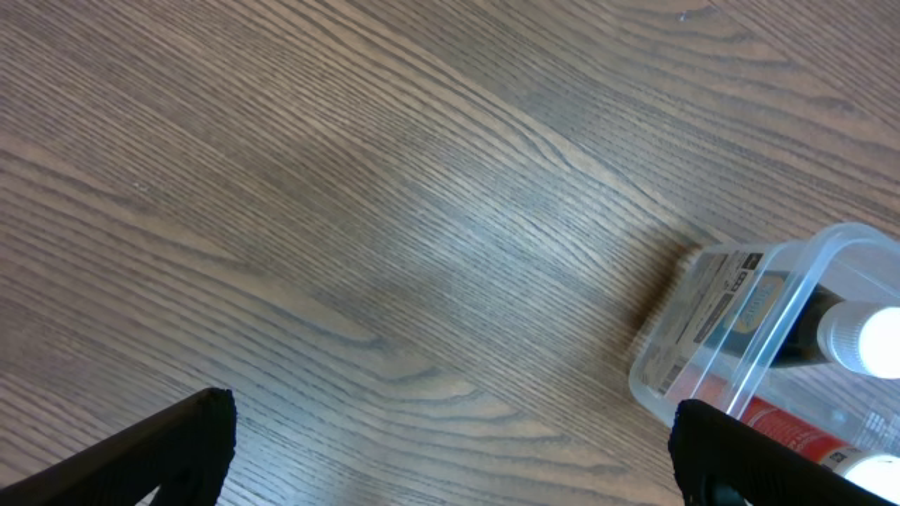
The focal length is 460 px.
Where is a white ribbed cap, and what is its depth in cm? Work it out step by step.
Pixel: (861, 323)
Edge pixels: (858, 302), (858, 371)
Apparent size = 371 - 302 = 69 px
Physical size: about 2.8 cm
Depth = focal length * physical size / apparent size = 460 * 2.8 / 69 = 18.7 cm
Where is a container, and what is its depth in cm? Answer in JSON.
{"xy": [748, 283], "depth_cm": 22.4}
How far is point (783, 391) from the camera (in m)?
0.30
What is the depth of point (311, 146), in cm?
26.5
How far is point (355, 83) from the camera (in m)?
0.27
